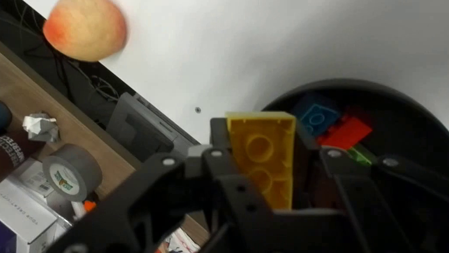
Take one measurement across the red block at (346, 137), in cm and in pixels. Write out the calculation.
True size ≈ 2.4 cm
Endpoints: (335, 124), (353, 145)
Size in pixels = √((353 − 335)² + (145 − 124)²) = 28 px
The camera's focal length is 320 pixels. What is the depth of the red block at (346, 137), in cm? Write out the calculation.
Distance = focal length × true size ÷ size in pixels = 320 × 2.4 ÷ 28 = 27.4 cm
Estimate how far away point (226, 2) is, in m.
0.31
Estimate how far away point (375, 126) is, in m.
0.28
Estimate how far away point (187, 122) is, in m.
0.40
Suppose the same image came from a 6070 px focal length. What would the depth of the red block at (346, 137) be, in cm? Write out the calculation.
Distance = focal length × true size ÷ size in pixels = 6070 × 2.4 ÷ 28 = 520.3 cm
